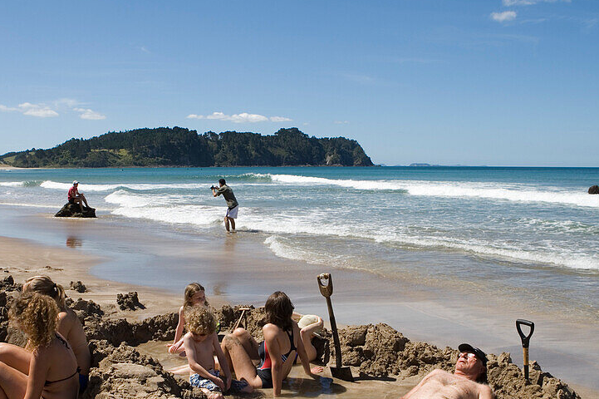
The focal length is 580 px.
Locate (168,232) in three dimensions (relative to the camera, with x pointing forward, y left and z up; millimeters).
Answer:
(17038, 3904, -980)

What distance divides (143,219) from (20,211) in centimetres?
657

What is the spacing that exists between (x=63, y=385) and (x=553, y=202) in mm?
31219

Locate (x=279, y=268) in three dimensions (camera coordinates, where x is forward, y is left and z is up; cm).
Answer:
(1085, 38, -130)

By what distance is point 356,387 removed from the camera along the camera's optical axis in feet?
17.3

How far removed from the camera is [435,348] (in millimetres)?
5777

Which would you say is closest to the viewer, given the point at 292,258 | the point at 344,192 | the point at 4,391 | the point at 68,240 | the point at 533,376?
the point at 4,391

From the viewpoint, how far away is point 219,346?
5159 mm

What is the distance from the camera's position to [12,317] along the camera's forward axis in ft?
12.6

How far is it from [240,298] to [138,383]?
459 centimetres

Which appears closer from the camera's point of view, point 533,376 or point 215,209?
point 533,376

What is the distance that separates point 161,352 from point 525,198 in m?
31.6

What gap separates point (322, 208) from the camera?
2617cm

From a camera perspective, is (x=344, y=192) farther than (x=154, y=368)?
Yes

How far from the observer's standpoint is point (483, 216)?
21861 mm

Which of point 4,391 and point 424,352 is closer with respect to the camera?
point 4,391

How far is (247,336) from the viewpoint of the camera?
559 cm

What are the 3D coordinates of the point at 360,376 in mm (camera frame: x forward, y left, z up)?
(5566, -586, -1698)

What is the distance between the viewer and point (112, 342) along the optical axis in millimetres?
6050

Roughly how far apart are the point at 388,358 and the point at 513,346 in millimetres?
1596

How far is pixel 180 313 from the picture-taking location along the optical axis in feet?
19.7

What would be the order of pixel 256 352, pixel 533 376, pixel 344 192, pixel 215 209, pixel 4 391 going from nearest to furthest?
pixel 4 391, pixel 533 376, pixel 256 352, pixel 215 209, pixel 344 192

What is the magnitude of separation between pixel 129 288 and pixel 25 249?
5021 millimetres
